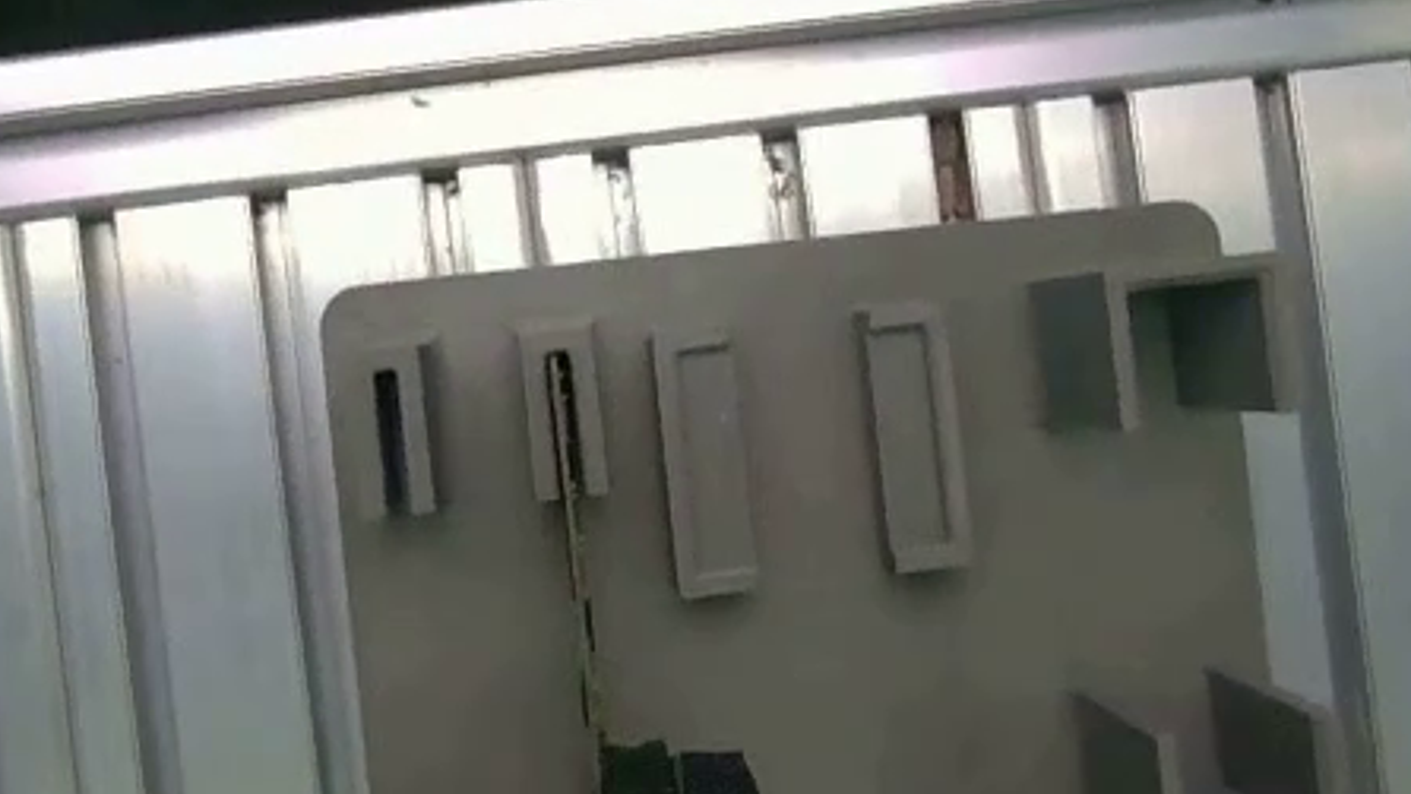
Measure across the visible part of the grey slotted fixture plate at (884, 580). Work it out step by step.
Real size ≈ 20.5 cm
Opposite edges: (361, 683), (1255, 590)
Size in pixels = √((1255 - 361)² + (683 - 590)²) = 899 px
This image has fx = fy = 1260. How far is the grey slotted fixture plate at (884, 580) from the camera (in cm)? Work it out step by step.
Distance = focal length × real size / size in pixels = 1260 × 20.5 / 899 = 28.7 cm
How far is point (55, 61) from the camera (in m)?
0.286
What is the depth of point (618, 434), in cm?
28.1
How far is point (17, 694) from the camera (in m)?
0.284
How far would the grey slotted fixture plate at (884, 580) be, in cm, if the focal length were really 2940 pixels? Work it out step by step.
Distance = focal length × real size / size in pixels = 2940 × 20.5 / 899 = 67.0 cm
